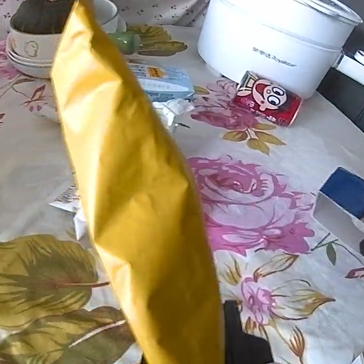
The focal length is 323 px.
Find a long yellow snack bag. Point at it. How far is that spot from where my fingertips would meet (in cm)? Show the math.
Where the fingertips would meet: at (205, 314), depth: about 13.1 cm
Long yellow snack bag: at (127, 174), depth: about 6.0 cm
Forward = object depth - fingertip depth = 6.0 - 13.1 = -7.1 cm
Right of the fingertips: about -1.5 cm
Down from the fingertips: about -4.6 cm
Straight-line distance = sqrt(forward^2 + right^2 + down^2) = sqrt((-7.1)^2 + (-1.5)^2 + (-4.6)^2) = 8.6 cm
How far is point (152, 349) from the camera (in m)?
0.063
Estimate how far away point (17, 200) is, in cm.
25.0
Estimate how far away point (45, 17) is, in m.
0.284
